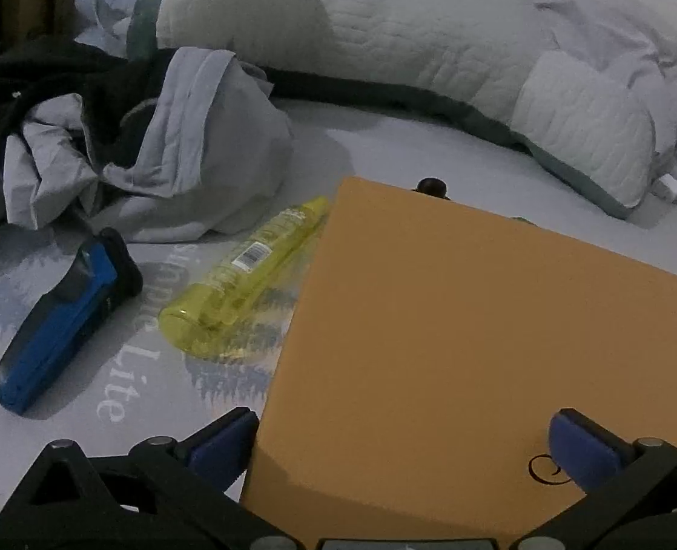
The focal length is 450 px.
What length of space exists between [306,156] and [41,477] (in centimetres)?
47.3

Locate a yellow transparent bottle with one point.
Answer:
(247, 276)

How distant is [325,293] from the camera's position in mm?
159

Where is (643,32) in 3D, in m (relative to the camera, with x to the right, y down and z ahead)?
(0.690, -0.605, 0.783)

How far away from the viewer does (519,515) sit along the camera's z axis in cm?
10.8

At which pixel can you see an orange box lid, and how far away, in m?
(523, 355), 0.147 m

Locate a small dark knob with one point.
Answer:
(430, 187)

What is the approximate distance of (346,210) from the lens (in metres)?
0.191

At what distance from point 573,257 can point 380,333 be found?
0.105 metres

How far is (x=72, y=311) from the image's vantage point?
0.258 m

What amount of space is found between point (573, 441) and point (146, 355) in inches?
10.30

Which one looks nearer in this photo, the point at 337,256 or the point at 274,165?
the point at 337,256

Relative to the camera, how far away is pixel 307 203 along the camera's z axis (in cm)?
40.5

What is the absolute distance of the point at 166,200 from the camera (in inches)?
13.31

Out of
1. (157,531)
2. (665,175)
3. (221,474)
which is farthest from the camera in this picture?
(665,175)

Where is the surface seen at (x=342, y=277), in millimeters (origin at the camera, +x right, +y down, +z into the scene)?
(1, 1, 164)

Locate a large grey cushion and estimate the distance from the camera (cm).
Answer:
(396, 35), 53.9 cm

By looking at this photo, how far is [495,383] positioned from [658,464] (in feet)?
0.235

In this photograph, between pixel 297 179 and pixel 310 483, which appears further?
pixel 297 179

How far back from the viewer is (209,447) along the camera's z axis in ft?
0.342

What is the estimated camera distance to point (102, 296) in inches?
10.90
